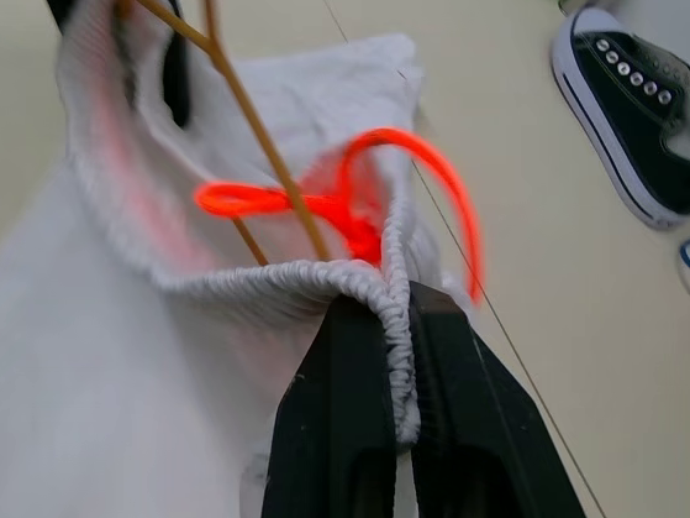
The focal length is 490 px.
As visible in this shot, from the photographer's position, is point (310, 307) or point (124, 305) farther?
point (124, 305)

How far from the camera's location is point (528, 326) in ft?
1.11

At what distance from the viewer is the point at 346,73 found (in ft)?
1.23

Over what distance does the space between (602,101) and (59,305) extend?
1.569ft

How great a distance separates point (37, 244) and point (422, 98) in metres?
0.31

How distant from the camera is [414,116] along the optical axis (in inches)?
15.39

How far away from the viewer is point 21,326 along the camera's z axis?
0.738 feet

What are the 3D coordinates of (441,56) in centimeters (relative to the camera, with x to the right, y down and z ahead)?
(9.1, -19.1, 45.7)

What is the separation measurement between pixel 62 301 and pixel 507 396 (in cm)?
21.9

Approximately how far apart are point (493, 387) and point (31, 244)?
0.25m

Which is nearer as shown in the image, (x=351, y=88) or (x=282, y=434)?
(x=282, y=434)

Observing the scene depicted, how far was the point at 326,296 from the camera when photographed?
0.08 metres

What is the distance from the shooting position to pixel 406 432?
0.07 meters

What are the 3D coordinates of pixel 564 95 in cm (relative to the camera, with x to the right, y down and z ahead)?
(21.9, -16.3, 48.5)

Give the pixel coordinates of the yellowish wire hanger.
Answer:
(264, 145)

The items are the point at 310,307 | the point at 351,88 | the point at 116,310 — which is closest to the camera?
the point at 310,307

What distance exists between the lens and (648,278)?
16.12 inches

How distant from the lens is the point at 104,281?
224 millimetres
